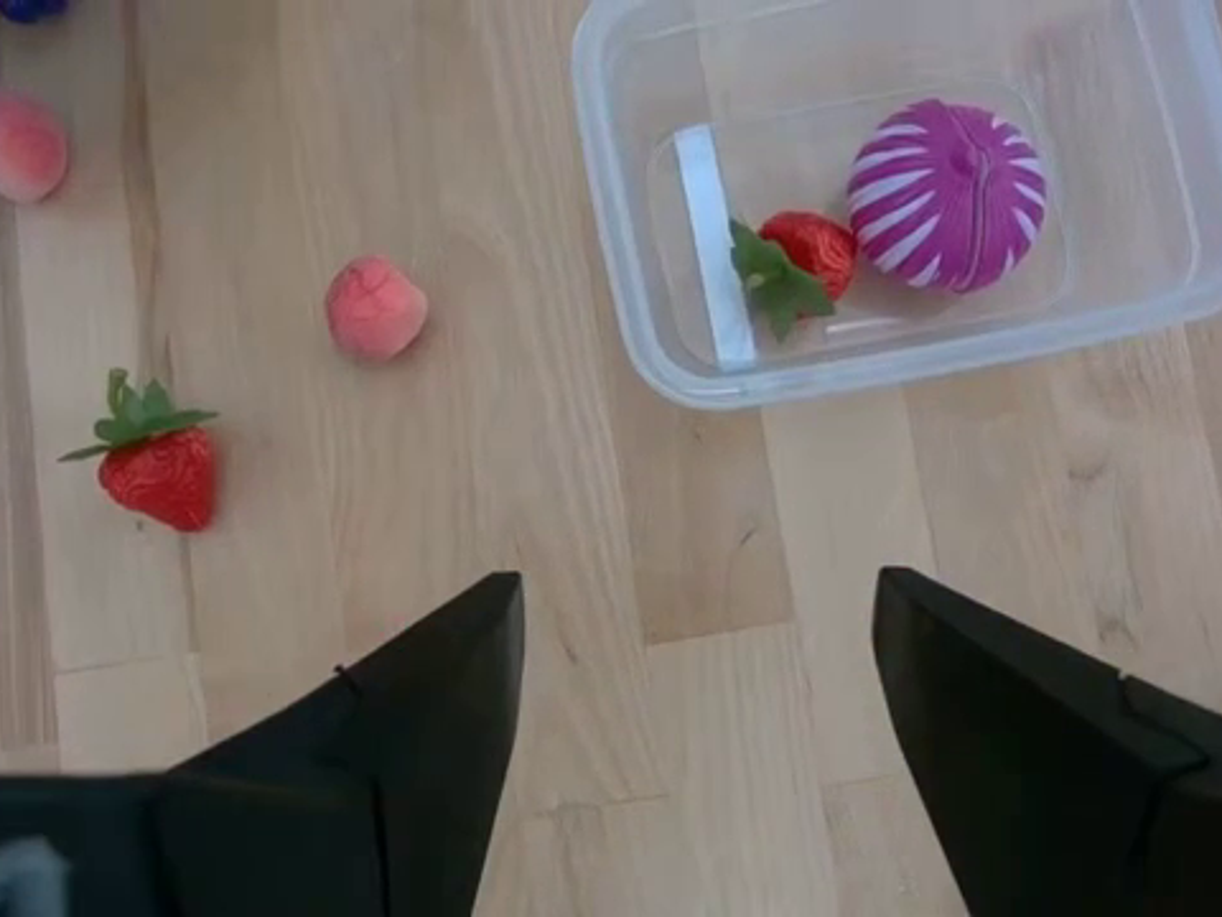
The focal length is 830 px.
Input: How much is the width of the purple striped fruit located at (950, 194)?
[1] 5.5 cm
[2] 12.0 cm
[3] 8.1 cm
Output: 1
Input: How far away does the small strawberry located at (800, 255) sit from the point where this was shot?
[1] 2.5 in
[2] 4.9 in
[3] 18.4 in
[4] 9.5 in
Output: 4
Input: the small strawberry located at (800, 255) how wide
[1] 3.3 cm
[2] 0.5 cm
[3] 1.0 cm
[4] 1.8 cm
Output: 1
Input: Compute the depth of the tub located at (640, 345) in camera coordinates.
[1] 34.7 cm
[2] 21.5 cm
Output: 2
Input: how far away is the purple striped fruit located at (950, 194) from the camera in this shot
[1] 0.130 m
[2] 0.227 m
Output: 2
